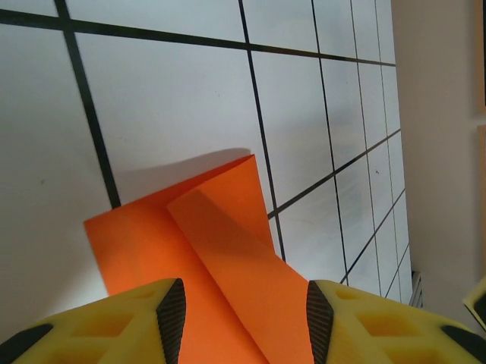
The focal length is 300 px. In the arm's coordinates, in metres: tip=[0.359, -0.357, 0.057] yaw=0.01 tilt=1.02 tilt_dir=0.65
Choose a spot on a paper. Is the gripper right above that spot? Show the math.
Paper: pixel (221, 258)
Spot straight below the gripper: (161, 274)
Offset right in the image ≈ 0.031 m
Offset up in the image ≈ 0.002 m
Image right, in the arm's axes = (cos(yaw), sin(yaw)) = (cos(0.01), sin(0.01)) = (1.000, 0.010)
Image up, in the arm's axes = (-sin(yaw), cos(yaw)) = (-0.010, 1.000)
Move = offset right · image right + offset up · image up = 0.031 · (1.000, 0.010) + 0.002 · (-0.010, 1.000) = (0.031, 0.002) m
Goal = tip + move = (0.359, -0.357) + (0.031, 0.002) = (0.390, -0.355) m
Length of the move = √(0.031² + 0.002²) = 0.031 m
Lined up (within 0.02 m)? 0.031 ≥ 0.02, so no
